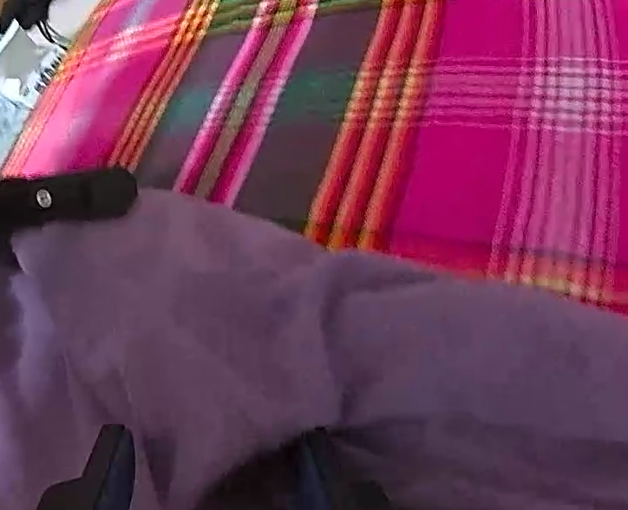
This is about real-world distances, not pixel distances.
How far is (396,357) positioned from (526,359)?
0.03 metres

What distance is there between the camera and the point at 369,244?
15.9 centimetres

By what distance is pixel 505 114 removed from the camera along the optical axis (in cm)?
15.5

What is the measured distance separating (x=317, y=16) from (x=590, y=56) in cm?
12.5

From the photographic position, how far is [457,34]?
17.9 centimetres

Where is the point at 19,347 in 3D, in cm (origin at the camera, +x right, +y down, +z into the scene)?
(-12.3, 3.8, 19.7)

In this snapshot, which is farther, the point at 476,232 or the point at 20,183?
the point at 20,183

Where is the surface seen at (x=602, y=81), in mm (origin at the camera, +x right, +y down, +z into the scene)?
(91, -54, 142)

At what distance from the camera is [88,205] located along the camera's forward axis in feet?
0.62

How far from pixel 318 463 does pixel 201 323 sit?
0.06 metres

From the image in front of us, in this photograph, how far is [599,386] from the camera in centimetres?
10.0

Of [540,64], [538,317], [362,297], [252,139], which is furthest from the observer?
[252,139]

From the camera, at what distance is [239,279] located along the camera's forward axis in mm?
152

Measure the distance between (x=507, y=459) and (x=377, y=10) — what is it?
17.7cm

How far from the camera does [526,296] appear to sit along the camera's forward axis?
0.374 ft

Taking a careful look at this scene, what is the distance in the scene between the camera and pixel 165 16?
1.019 ft

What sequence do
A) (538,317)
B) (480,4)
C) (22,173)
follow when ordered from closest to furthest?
1. (538,317)
2. (480,4)
3. (22,173)

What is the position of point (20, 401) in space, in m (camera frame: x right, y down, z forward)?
(-0.115, 0.058, 0.182)

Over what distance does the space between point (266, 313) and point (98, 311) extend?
0.06 metres

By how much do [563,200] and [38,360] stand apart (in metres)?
0.19

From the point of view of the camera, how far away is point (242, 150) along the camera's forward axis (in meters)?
0.21

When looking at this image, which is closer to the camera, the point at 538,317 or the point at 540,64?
the point at 538,317
